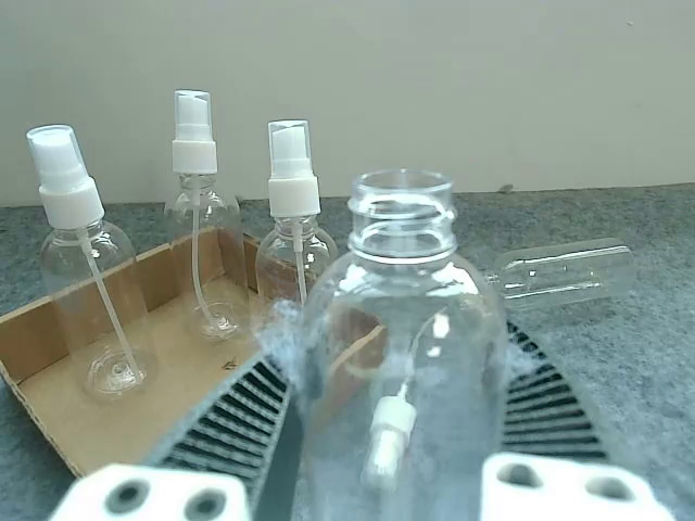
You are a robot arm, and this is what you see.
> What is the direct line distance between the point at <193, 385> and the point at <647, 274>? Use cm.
34.3cm.
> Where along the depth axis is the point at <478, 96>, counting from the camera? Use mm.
438mm.
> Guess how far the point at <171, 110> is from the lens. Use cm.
41.2cm.
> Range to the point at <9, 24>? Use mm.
363mm.
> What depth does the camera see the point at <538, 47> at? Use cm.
42.2cm.
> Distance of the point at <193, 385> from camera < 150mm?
No.
